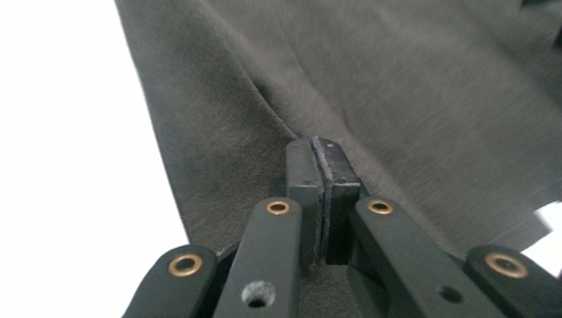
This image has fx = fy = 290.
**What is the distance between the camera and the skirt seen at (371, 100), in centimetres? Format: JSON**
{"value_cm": 16.4}

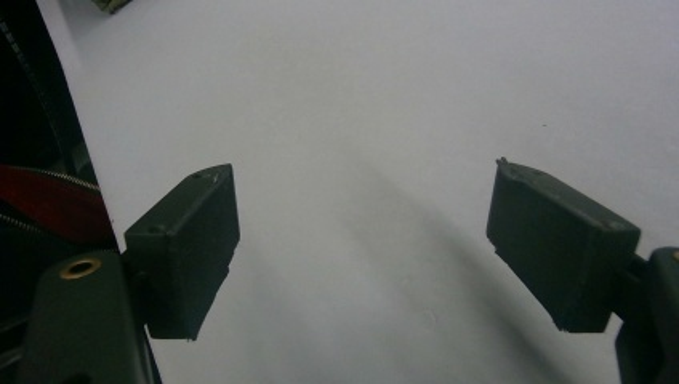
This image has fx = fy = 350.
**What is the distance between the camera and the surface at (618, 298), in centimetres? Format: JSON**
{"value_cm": 7.0}

